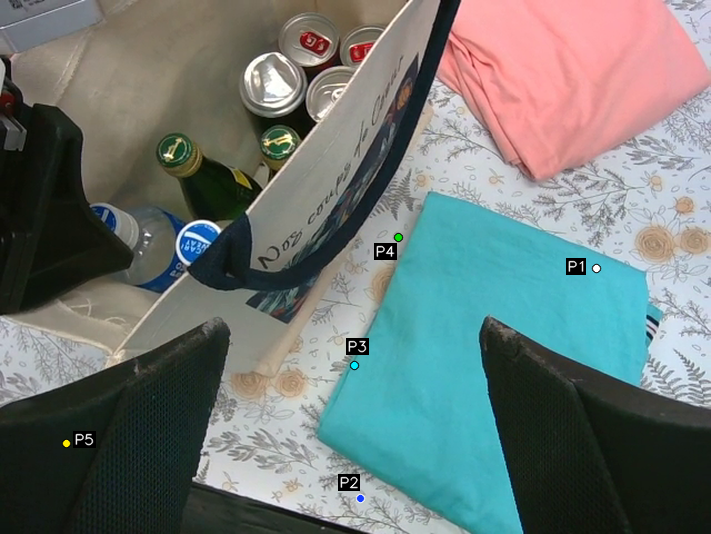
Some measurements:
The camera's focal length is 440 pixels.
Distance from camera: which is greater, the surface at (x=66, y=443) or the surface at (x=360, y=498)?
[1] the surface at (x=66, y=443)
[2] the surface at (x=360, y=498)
2
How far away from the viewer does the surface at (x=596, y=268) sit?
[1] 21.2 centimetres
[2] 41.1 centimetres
2
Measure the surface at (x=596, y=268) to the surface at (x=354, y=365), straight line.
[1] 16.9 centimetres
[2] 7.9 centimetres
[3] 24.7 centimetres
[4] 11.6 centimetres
3
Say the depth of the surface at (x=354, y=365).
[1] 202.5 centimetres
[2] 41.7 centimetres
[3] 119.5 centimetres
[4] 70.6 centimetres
2
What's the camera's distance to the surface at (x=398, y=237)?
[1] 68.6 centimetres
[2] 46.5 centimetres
2
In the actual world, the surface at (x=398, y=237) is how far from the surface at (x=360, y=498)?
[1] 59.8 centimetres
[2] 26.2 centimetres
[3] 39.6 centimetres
2
